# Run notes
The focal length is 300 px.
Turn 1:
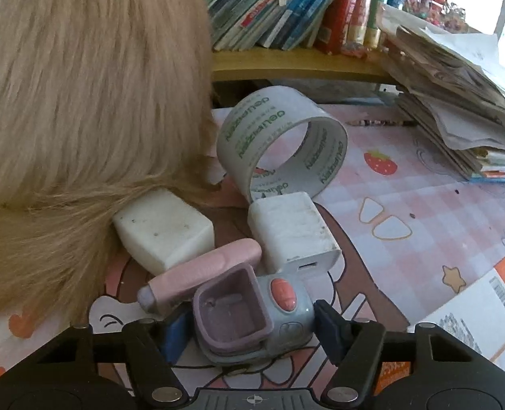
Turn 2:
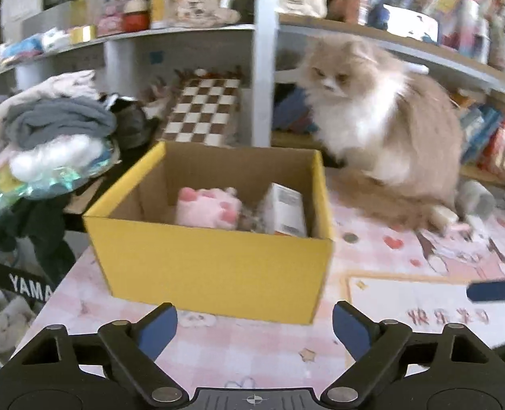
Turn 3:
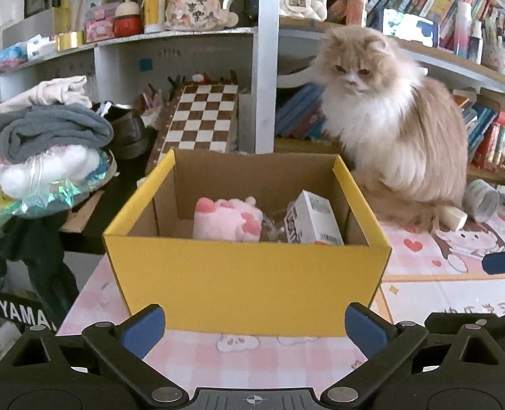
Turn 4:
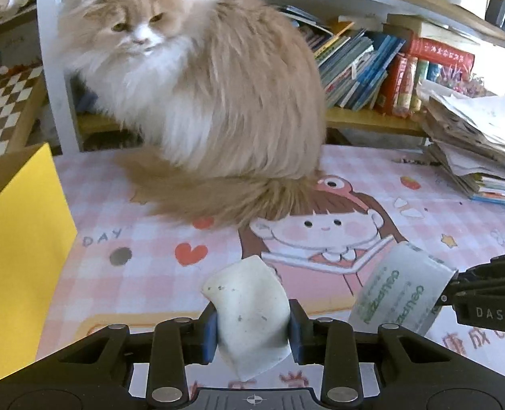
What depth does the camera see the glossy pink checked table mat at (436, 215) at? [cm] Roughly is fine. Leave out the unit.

37

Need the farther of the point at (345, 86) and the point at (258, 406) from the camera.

point at (345, 86)

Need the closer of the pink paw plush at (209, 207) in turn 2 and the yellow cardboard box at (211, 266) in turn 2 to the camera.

yellow cardboard box

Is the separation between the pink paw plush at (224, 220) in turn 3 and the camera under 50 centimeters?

Yes

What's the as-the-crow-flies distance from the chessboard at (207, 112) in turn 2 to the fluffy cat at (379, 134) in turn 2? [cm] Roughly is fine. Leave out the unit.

36

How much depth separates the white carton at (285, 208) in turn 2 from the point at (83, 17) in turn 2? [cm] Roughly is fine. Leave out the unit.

42

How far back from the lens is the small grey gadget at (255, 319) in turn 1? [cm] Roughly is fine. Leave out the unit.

11

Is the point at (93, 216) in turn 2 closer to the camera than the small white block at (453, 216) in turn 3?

Yes

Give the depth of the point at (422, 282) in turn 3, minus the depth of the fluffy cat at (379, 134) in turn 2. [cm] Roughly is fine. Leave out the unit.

-11

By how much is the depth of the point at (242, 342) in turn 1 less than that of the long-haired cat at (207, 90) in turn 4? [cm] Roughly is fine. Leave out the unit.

18

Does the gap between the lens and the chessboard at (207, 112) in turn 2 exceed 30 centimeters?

Yes

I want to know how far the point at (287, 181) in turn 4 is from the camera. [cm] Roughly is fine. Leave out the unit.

36

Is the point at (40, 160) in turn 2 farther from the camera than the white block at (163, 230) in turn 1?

Yes

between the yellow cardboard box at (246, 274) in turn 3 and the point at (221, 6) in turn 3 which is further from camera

point at (221, 6) in turn 3

